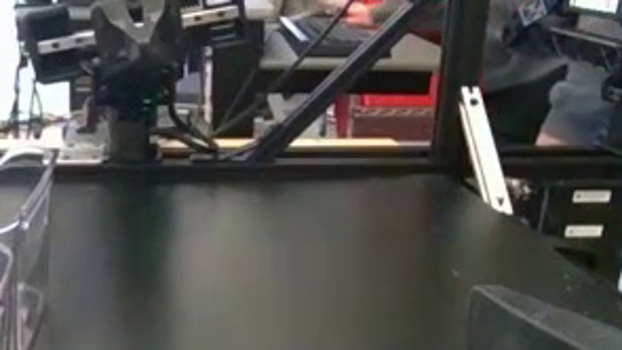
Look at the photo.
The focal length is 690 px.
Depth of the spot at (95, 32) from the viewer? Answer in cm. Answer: 53.1
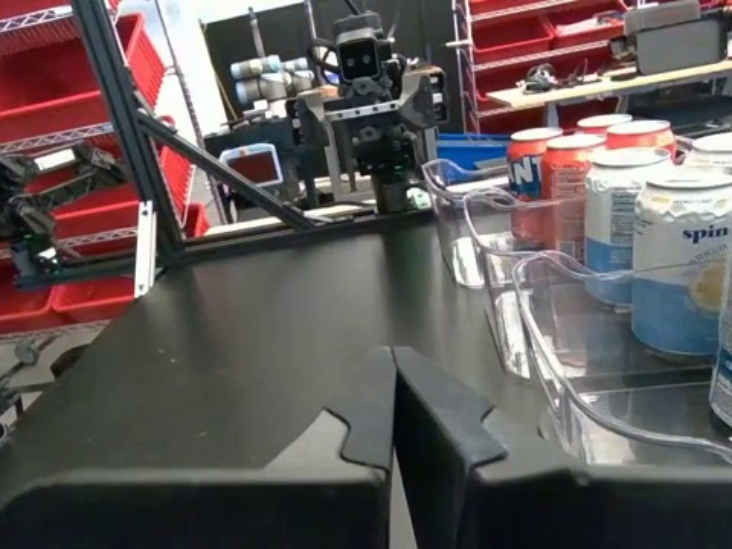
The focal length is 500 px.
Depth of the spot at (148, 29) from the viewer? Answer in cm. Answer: 187.9
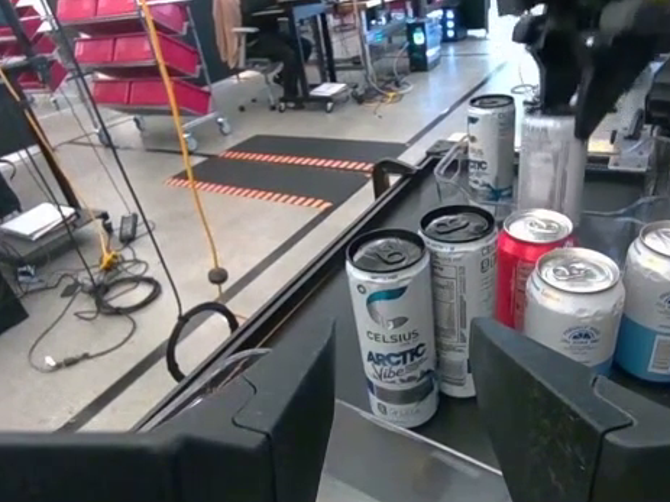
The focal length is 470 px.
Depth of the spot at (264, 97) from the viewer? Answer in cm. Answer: 513.3
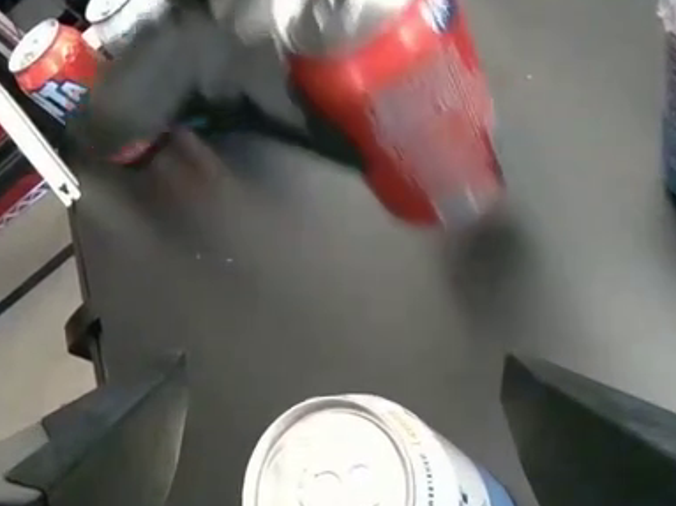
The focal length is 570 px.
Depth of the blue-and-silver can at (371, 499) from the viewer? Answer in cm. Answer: 16.1
